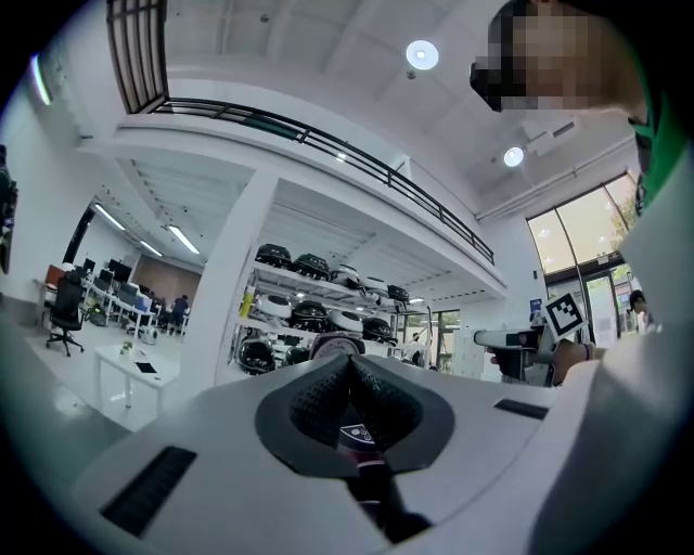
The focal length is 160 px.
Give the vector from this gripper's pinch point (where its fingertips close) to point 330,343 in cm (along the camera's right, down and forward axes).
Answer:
(-7.8, 22.5, 55.1)

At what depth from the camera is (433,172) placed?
10.949 feet

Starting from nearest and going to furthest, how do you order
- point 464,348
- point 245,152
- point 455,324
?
point 245,152 < point 464,348 < point 455,324

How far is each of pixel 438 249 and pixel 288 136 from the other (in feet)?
8.40

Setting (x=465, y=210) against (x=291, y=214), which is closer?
(x=291, y=214)

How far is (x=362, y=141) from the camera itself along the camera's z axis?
397.2 cm

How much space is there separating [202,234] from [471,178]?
25.166ft

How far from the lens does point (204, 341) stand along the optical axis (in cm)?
80.7

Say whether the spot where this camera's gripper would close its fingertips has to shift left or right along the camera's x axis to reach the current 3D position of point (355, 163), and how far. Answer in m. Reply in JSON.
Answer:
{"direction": "right", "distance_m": 0.116}

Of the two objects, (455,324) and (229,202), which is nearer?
(229,202)

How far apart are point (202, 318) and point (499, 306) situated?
5.66 metres

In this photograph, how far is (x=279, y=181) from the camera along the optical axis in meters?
1.33

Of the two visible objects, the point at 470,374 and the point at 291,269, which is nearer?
the point at 291,269

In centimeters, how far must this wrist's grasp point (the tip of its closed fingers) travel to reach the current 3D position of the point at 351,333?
133.1

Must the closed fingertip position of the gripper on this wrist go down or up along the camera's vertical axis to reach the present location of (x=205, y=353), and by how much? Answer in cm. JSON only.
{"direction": "down", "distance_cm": 43.6}

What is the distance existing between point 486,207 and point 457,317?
12.517 feet

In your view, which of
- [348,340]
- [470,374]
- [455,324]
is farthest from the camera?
[455,324]

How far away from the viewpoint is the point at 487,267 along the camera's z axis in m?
2.77

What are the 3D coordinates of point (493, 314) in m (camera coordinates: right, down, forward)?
(3.958, 1.024, 3.498)

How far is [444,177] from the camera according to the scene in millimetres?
3537

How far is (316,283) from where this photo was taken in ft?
4.35

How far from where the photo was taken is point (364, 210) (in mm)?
1630

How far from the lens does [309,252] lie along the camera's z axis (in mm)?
3244

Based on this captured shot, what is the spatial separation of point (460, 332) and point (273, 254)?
197.40 inches

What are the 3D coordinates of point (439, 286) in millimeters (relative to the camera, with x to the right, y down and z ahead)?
(2517, 264, 4109)

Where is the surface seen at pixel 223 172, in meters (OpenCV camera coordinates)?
(-1.217, -1.034, 1.238)

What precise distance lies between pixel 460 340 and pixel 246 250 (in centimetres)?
519.2
